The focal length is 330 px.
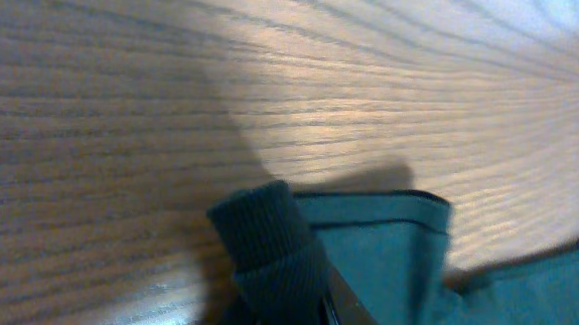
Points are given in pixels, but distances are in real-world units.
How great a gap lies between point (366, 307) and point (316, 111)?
9.4cm

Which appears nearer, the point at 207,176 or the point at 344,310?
the point at 344,310

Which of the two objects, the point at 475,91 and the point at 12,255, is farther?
the point at 475,91

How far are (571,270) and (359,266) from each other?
0.836ft

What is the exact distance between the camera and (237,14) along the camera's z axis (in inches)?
4.77

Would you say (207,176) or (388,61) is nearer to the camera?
(207,176)

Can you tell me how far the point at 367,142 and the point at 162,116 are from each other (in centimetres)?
9.2

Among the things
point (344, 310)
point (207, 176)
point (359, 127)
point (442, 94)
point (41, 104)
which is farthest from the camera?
point (442, 94)

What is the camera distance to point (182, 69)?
0.361 ft

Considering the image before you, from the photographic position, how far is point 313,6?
0.460 feet

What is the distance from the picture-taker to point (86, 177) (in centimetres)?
9.5

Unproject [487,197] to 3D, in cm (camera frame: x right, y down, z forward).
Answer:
(13.2, 2.3, 21.3)

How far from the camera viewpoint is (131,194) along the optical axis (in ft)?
0.331

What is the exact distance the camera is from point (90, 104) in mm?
96

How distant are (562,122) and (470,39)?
15.6cm

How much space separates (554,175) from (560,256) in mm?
69

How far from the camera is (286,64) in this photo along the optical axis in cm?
13.2

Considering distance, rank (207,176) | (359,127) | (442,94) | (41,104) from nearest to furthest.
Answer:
(41,104) → (207,176) → (359,127) → (442,94)

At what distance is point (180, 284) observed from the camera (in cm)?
10.8

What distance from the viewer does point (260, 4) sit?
12.7 centimetres

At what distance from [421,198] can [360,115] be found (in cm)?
5.5

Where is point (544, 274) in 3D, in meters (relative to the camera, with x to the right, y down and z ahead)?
(0.202, 0.088, 0.252)

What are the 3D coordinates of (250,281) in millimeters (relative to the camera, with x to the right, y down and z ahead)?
(-9, 28, 78)
